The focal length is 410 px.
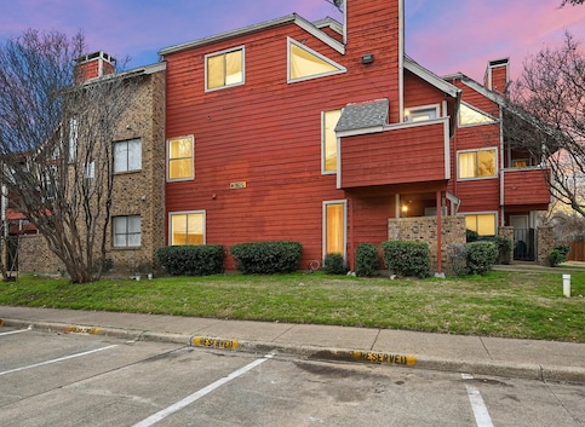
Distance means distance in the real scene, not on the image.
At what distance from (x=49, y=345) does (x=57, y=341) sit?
299 mm

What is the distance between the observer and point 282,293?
1005 centimetres

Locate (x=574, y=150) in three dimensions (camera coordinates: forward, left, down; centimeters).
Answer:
(1311, -862, -194)

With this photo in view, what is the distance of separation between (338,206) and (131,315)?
799 cm

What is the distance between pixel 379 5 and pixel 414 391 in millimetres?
13037

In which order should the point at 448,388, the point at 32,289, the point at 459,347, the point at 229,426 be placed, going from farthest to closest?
the point at 32,289 > the point at 459,347 > the point at 448,388 > the point at 229,426

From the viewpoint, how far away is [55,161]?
11.7 m

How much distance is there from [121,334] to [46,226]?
6.48m

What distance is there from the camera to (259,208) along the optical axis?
1549 centimetres

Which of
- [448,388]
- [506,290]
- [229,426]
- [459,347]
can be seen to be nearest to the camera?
[229,426]

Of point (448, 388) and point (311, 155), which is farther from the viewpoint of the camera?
point (311, 155)

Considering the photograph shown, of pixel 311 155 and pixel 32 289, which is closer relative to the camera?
pixel 32 289

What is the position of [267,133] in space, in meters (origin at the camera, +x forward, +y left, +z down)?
(15.52, 1.00, -3.08)

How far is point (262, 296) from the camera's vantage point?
9.69 metres

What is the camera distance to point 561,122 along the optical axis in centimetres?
1309

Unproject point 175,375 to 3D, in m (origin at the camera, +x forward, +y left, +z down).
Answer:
(5.27, 1.56, 2.14)

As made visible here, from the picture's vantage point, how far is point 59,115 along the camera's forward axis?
11.6 m

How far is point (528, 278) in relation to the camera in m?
11.8

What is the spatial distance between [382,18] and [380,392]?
42.0ft

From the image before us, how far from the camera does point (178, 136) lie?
668 inches

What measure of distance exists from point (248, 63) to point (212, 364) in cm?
1300

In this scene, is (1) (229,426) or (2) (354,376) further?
(2) (354,376)

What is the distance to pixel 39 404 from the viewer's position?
13.8 ft
